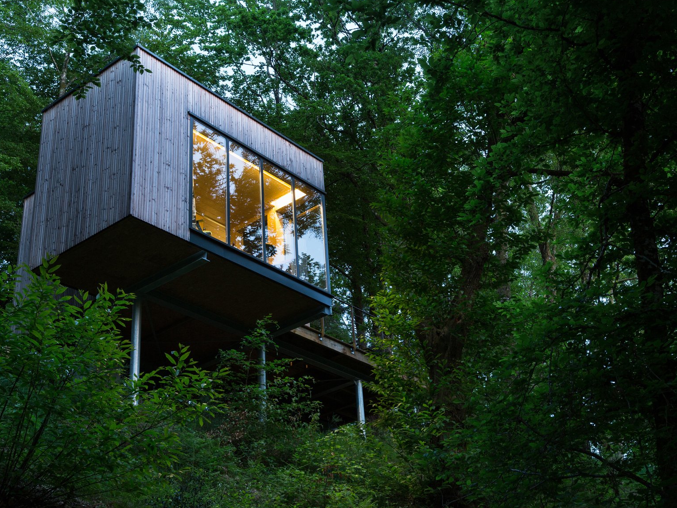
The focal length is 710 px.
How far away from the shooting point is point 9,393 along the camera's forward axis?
5.34 meters

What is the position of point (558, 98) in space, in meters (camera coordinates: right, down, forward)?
(1.74, -1.23, 5.51)

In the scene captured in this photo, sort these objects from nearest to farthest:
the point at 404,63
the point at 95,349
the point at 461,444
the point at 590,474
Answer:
the point at 590,474 < the point at 95,349 < the point at 461,444 < the point at 404,63

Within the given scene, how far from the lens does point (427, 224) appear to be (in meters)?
10.6

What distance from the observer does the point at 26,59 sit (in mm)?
23000

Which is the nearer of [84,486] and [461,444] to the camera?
[84,486]

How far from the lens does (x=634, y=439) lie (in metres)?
4.83

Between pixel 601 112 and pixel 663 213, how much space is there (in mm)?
1050

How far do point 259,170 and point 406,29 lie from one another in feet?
28.2

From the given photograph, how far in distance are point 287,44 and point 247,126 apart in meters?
8.19

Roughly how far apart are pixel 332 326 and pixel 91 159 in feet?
23.7

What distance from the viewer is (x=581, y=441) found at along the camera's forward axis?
15.4 ft

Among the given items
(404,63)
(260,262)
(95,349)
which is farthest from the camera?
(404,63)

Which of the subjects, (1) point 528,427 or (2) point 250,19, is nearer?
(1) point 528,427

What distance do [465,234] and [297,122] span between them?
30.1 ft

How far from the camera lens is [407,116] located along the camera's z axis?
11.6 meters

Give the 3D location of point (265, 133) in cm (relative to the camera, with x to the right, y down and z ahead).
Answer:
(-135, -223, 1316)

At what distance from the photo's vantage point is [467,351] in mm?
10324

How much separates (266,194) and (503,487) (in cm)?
884

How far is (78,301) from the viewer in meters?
5.78

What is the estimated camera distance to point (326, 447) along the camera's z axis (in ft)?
31.3

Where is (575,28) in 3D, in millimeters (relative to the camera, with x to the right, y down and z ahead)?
(1796, -1709, 5282)

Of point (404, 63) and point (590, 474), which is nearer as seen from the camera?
point (590, 474)
